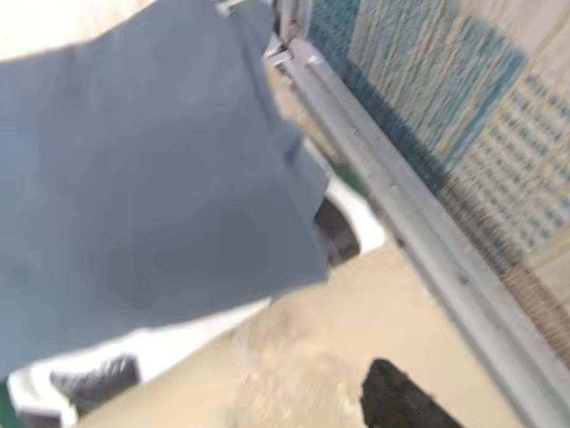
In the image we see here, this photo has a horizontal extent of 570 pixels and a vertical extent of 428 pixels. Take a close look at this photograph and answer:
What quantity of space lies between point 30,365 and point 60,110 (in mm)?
141

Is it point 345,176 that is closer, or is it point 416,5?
point 345,176

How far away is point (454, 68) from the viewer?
0.299 metres

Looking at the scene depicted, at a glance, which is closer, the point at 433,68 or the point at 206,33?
the point at 206,33

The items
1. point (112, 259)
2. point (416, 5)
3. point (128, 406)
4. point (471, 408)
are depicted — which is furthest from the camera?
point (416, 5)

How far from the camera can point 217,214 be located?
0.220 metres

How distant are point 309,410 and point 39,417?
150mm

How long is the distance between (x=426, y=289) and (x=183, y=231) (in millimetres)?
161

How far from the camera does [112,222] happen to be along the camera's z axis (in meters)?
0.208

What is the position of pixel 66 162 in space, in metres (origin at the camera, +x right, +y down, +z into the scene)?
(-0.127, -0.027, 0.216)

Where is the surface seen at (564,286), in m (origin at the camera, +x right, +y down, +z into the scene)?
(0.156, 0.036, 0.306)

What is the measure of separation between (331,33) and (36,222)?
316 millimetres

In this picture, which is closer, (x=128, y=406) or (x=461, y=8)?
(x=128, y=406)

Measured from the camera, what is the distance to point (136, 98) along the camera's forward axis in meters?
0.238

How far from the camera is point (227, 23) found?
0.255 meters

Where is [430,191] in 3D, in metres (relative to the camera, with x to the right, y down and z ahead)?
(0.108, -0.019, 0.374)

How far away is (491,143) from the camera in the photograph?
0.302 metres

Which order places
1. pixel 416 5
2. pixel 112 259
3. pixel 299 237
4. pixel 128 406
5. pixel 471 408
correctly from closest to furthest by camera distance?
pixel 112 259 < pixel 299 237 < pixel 128 406 < pixel 471 408 < pixel 416 5

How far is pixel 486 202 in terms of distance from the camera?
0.330 m

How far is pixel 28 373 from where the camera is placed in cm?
20.4

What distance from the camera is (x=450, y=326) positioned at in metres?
0.287

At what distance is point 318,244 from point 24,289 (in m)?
0.152
